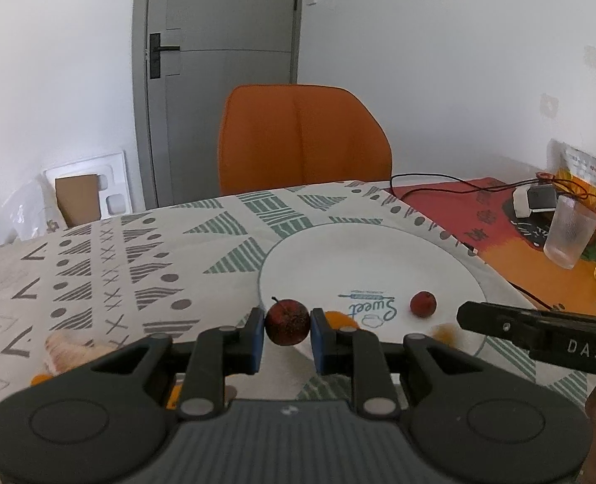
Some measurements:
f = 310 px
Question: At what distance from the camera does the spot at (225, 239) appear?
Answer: About 35.6 cm

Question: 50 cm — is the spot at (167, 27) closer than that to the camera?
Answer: Nope

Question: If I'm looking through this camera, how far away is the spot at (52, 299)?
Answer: About 24.1 cm

